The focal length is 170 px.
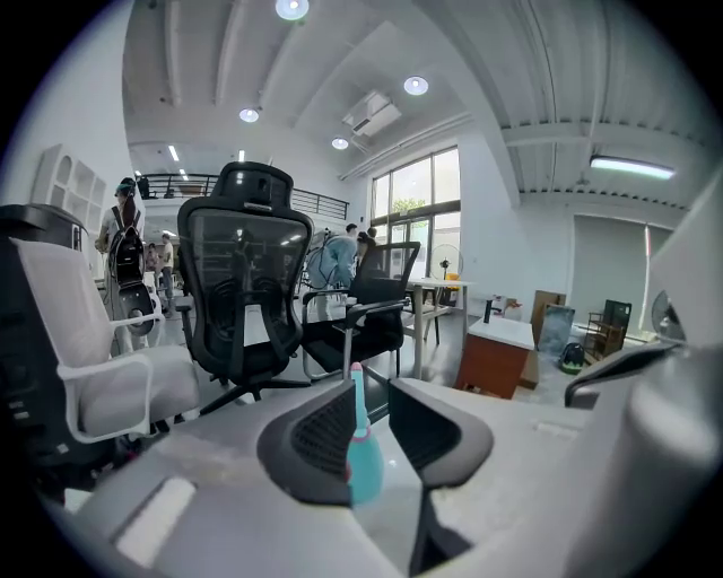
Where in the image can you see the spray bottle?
(364, 466)

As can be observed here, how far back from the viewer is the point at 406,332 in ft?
3.334

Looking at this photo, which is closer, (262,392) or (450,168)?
(262,392)

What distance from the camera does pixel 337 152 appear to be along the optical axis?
4977 millimetres

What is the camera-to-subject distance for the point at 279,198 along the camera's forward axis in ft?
1.805

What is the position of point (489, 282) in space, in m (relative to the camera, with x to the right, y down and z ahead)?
(2.530, -0.188, 3.025)

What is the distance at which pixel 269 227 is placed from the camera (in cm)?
54.8

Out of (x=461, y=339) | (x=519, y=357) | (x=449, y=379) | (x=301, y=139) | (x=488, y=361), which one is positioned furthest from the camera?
(x=301, y=139)

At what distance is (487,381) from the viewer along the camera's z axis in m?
0.863

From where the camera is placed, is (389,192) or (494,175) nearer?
(494,175)

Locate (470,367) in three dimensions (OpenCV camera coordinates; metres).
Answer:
(0.680, 0.490, 0.951)

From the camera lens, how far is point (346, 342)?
62.2cm

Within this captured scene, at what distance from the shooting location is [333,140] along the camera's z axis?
155.88 inches

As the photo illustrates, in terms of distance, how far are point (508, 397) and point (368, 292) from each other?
1.094 metres

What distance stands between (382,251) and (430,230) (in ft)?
11.846

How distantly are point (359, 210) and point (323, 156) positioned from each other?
2.279 meters

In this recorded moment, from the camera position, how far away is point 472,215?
310.1cm

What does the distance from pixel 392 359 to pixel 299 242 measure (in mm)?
1274
